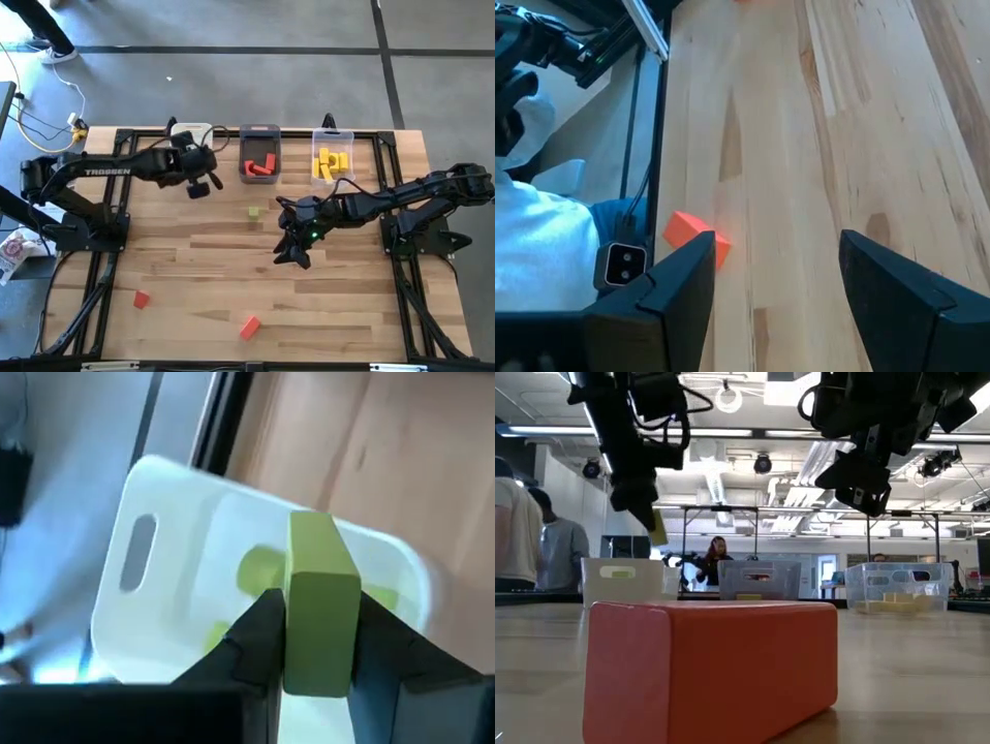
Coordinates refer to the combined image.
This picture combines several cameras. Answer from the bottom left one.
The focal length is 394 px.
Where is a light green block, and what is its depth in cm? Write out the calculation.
Location: (319, 604)
Endpoints: (284, 601), (358, 607)
Span in the image = √((358 − 284)² + (607 − 601)²) = 74 px
Actual span ≈ 1.5 cm
Depth = focal length × actual span / span in the image = 394 × 1.5 / 74 = 8.0 cm
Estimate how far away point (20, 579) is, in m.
2.303
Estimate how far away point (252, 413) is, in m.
0.296
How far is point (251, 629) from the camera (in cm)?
7.9
